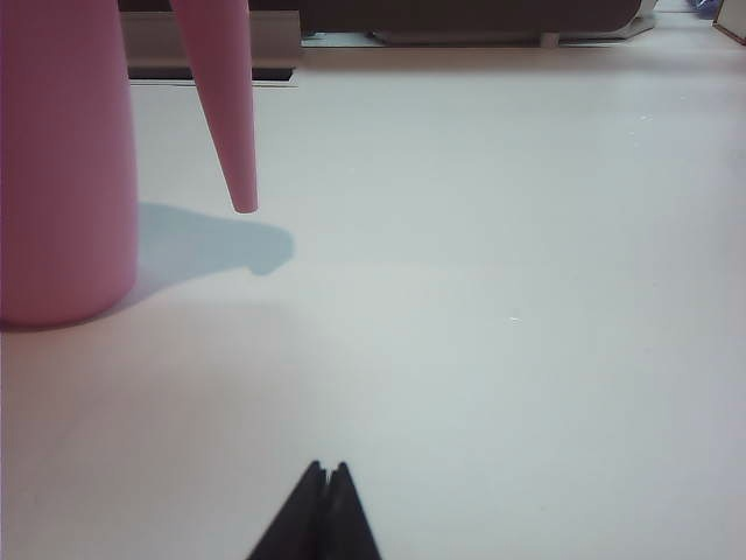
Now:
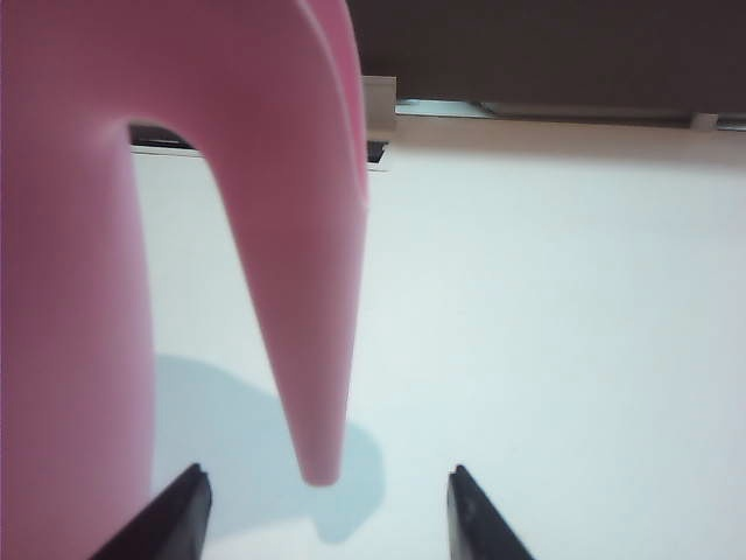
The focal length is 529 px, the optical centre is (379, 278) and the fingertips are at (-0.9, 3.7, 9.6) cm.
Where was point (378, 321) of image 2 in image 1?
[288, 177]
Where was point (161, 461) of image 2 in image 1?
[142, 252]
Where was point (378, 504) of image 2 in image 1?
[290, 257]
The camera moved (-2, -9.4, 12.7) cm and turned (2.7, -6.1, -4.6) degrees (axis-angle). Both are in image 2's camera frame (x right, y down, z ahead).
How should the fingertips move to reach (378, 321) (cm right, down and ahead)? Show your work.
Match in image 1: (288, 177)
Lens distortion: small
Without the rotation = (288, 177) rotated by (-2.7, 6.1, 4.6) degrees = (353, 199)
Shift in y = 199 - 321 = -122 px
Pixels from centre = 199 - 278 = -79 px
Depth = (focal length * move down - pixels from centre * move ahead) / shift = (529 * (-9.4) - (-79) * 12.7) / (-122) = (-4972.6 - (-1003.3)) / (-122) = -3969.3 / (-122) = 32.5 cm
Right of the camera = (x - centre x) * depth / focal length = (378 - 379) * 32.5 / 529 = -0.1 cm
Down from the camera = (y - centre y) * depth / focal length = (321 - 278) * 32.5 / 529 = 2.6 cm
Offset = (right, down, depth) - fingertips = (-0.1, 2.6, 32.5) - (-0.9, 3.7, 9.6) = (0.8, -1.1, 22.9) cm
Between the fingers? no
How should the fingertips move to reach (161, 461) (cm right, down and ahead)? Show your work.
Match in image 1: (142, 252)
Lens distortion: small
Without the rotation = (142, 252) rotated by (-2.7, 6.1, 4.6) degrees = (209, 262)
Shift in y = 262 - 461 = -199 px
Pixels from centre = 262 - 278 = -16 px
Depth = (focal length * move down - pixels from centre * move ahead) / shift = (529 * (-9.4) - (-16) * 12.7) / (-199) = (-4972.6 - (-203.2)) / (-199) = -4769.4 / (-199) = 24.0 cm
Right of the camera = (x - centre x) * depth / focal length = (161 - 379) * 24.0 / 529 = -9.9 cm
Down from the camera = (y - centre y) * depth / focal length = (461 - 278) * 24.0 / 529 = 8.3 cm
Offset = (right, down, depth) - fingertips = (-9.9, 8.3, 24.0) - (-0.9, 3.7, 9.6) = (-9.0, 4.6, 14.4) cm
Between the fingers? no
